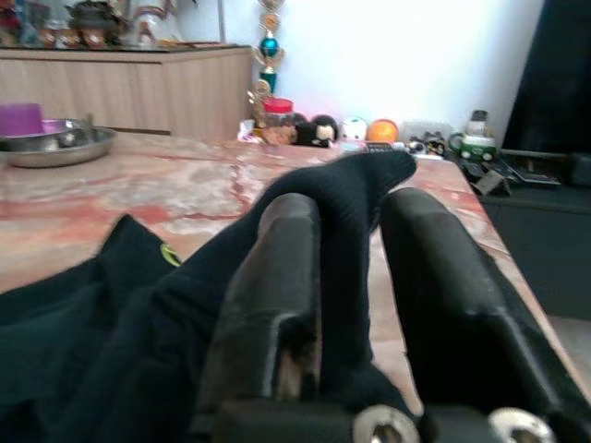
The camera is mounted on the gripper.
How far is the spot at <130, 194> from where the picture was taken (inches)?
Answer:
Maybe 18.7 inches.
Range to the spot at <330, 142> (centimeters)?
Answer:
It's 123.5 centimeters away.
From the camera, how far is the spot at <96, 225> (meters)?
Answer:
0.392 meters or so.
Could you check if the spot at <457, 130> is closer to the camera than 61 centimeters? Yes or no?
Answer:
no
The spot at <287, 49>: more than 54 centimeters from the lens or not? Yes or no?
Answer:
yes
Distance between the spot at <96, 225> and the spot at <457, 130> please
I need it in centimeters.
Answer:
Just about 126.6 centimeters.
